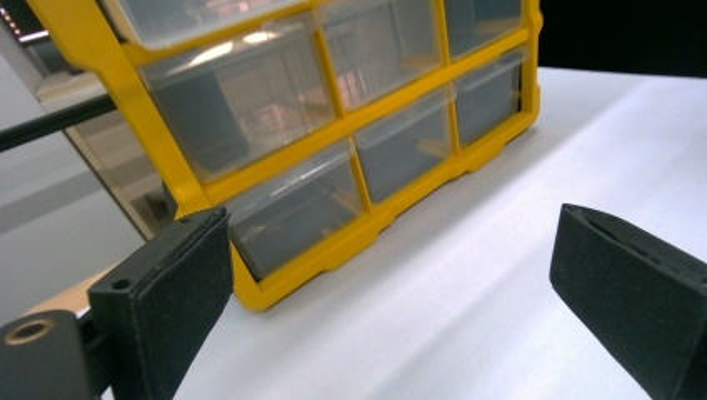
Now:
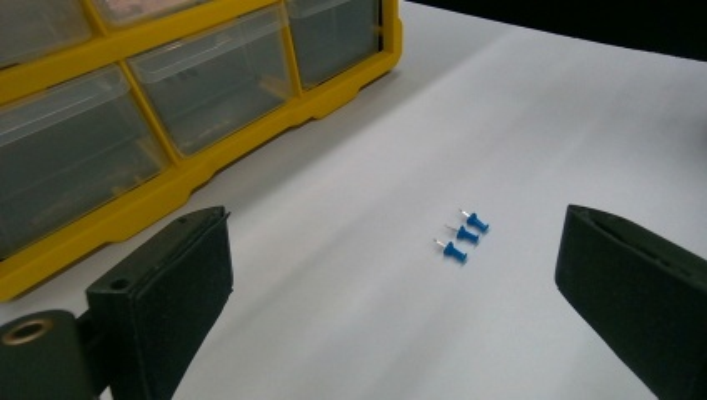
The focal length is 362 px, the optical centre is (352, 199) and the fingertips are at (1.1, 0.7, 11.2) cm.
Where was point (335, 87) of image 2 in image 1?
[486, 145]
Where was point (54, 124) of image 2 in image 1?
[309, 181]
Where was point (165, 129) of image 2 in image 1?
[366, 183]
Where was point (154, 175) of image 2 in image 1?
[352, 220]
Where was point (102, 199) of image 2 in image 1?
[318, 238]
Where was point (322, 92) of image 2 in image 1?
[475, 149]
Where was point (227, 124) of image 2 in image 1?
[400, 179]
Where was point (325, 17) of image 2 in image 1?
[478, 89]
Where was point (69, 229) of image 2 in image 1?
[298, 260]
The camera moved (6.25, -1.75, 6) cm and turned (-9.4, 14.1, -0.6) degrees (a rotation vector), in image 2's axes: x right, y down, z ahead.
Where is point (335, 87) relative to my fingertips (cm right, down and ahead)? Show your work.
In image 1: (486, 145)
Lens distortion: small
With the camera's turn undone = (486, 145) rotated by (9.4, -14.1, 0.6) degrees = (395, 88)
Shift in x = 395 − 335 = 60 px
Pixels from centre = 395 − 352 = 43 px
Depth = (focal length × move right − pixels from centre × move ahead) ÷ shift = (362 × 6.25 − 43 × 6) ÷ 60 = (2262.5 − 258) ÷ 60 = 2004.5 ÷ 60 = 33.4 cm
Right of the camera = (x − centre x) × depth ÷ focal length = (335 − 352) × 33.4 ÷ 362 = -1.6 cm
Down from the camera = (y − centre y) × depth ÷ focal length = (87 − 199) × 33.4 ÷ 362 = -10.3 cm
Offset = (right, down, depth) − fingertips = (-1.6, -10.3, 33.4) − (1.1, 0.7, 11.2) = (-2.7, -11.0, 22.2) cm
Between the fingers? no
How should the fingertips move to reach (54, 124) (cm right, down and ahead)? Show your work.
In image 1: (309, 181)
Lens distortion: small
With the camera's turn undone = (309, 181) rotated by (9.4, -14.1, 0.6) degrees = (212, 116)
Shift in x = 212 − 54 = 158 px
Pixels from centre = 212 − 352 = -140 px
Depth = (focal length × move right − pixels from centre × move ahead) ÷ shift = (362 × 6.25 − (-140) × 6) ÷ 158 = (2262.5 − (-840)) ÷ 158 = 3102.5 ÷ 158 = 19.6 cm
Right of the camera ≈ -16.4 cm
Down from the camera ≈ -4.1 cm
Offset = (right, down, depth) − fingertips = (-16.4, -4.1, 19.6) − (1.1, 0.7, 11.2) = (-17.5, -4.8, 8.4) cm
Between the fingers? no
